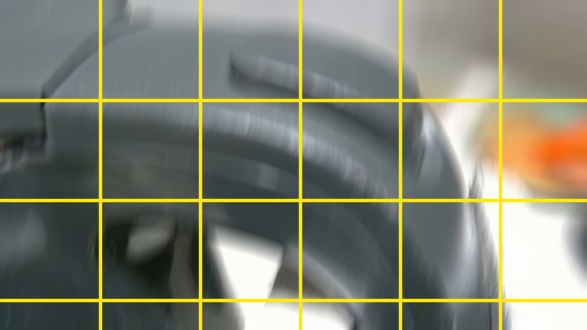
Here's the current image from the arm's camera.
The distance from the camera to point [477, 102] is 26.5 in.
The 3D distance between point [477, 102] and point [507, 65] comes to 4.1 in.
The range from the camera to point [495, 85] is 27.9 in.
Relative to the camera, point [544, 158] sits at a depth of 24.6 in.
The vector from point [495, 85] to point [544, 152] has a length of 4.7 in.
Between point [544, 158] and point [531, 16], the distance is 7.5 in.
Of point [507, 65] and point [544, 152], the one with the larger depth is point [507, 65].
